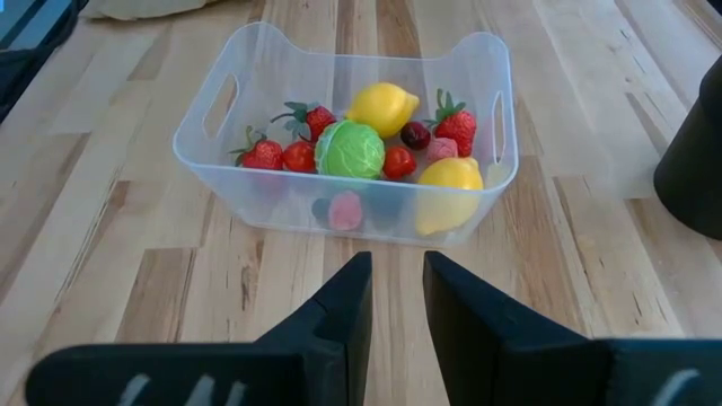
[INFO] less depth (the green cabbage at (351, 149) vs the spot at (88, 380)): spot at (88, 380)
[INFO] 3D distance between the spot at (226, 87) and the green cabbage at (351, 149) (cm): 18.4
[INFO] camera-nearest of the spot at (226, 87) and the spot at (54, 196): spot at (54, 196)
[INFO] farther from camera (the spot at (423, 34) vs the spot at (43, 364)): spot at (423, 34)
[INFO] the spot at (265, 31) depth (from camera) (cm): 29.0
